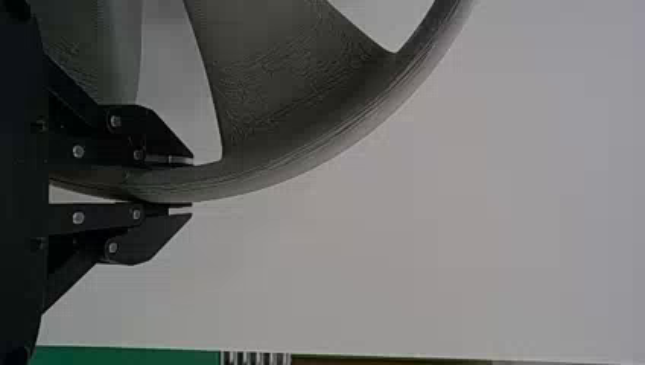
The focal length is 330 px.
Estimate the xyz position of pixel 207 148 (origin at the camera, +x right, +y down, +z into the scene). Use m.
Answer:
(-0.091, -0.029, 0.256)

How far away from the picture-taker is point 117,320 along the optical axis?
270mm

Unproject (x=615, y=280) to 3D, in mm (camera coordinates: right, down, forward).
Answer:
(254, 83, 283)

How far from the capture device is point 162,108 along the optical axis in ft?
0.82

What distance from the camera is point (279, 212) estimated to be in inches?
10.44

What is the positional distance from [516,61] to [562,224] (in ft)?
0.46

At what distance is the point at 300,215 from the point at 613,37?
28.7cm

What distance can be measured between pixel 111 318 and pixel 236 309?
104 millimetres

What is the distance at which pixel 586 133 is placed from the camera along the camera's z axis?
0.877 feet

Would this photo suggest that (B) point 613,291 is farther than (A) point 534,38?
Yes

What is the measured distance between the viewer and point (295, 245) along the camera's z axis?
10.59 inches

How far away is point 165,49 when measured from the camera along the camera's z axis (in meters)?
0.25

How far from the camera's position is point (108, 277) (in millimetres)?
266

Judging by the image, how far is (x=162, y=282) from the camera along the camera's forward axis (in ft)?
0.88

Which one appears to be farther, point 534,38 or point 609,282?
point 609,282

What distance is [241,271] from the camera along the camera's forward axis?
0.885ft

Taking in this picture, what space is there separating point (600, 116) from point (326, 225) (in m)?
0.24

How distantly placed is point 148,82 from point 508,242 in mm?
318

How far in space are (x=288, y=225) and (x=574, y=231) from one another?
24.2 centimetres

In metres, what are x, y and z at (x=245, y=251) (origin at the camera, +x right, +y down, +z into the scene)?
(-0.064, 0.054, 0.268)
